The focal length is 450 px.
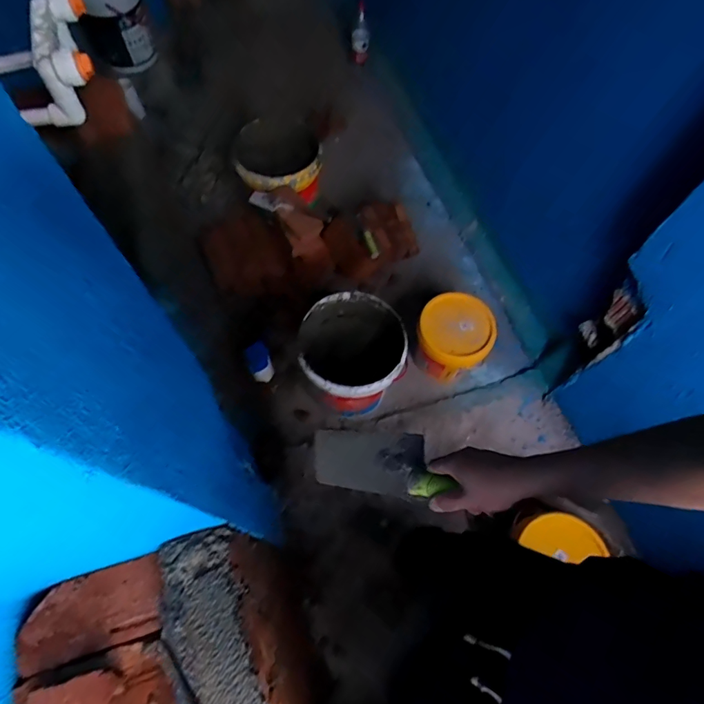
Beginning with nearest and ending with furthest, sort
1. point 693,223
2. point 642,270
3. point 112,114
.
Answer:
point 112,114 → point 693,223 → point 642,270

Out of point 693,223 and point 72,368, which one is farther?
point 693,223

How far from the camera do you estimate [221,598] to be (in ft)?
2.036

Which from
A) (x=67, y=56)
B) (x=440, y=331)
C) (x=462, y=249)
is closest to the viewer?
(x=67, y=56)

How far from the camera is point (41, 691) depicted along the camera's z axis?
577 millimetres

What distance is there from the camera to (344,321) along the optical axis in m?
1.393

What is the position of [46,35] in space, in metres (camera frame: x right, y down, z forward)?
(-0.402, -0.416, 0.586)

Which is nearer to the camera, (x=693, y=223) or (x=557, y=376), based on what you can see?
(x=693, y=223)

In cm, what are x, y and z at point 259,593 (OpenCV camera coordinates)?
(-25.3, 65.8, 121.5)

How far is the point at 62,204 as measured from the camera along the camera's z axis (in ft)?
1.285

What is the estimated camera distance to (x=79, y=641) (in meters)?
0.643

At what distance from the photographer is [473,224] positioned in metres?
1.853

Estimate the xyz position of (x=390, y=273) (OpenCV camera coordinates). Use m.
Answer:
(0.143, -0.293, 1.669)

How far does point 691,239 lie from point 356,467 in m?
0.834

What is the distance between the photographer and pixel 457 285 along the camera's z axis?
1.673 metres

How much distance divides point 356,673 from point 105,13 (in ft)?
8.471

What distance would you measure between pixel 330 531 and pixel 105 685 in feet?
2.375

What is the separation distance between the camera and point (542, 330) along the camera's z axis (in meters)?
1.655

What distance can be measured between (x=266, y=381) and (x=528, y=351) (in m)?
0.950

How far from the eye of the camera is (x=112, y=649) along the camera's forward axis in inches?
25.25

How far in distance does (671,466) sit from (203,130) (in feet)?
7.414

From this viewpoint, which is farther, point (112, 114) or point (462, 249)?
point (462, 249)

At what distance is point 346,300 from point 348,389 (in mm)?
295
